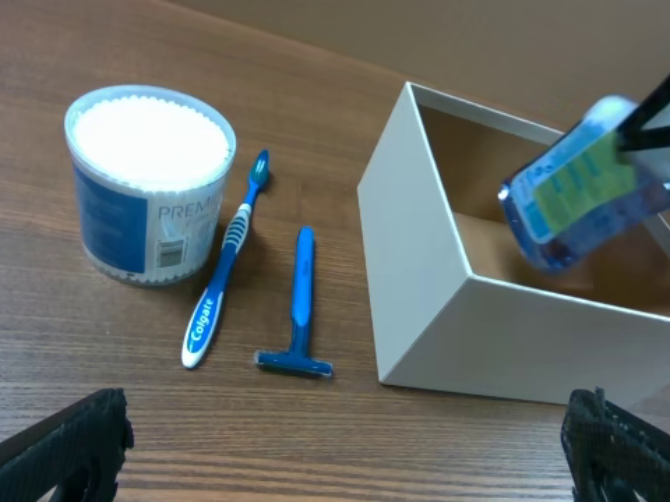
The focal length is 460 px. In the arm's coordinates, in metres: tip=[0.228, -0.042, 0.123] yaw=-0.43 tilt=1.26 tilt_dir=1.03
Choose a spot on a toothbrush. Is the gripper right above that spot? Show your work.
Toothbrush: at (205, 314)
Going straight down, the gripper lands: below the picture
Gap right in the picture ~ -0.037 m
Gap up in the picture ~ 0.106 m
Picture right, in the arm's axes = (cos(yaw), sin(yaw)) = (cos(-0.43), sin(-0.43)) = (0.909, -0.417)
Picture up, in the arm's axes = (-sin(yaw), cos(yaw)) = (0.417, 0.909)
Move = gap right * picture right + gap up * picture up = -0.037 * (0.909, -0.417) + 0.106 * (0.417, 0.909) = (0.011, 0.112) m
Target = tip + move = (0.228, -0.042) + (0.011, 0.112) = (0.239, 0.070) m
Distance to move = sqrt(0.011**2 + 0.112**2) = 0.113 m
Lined up (within 0.02 m)? 0.113 >= 0.02, so no
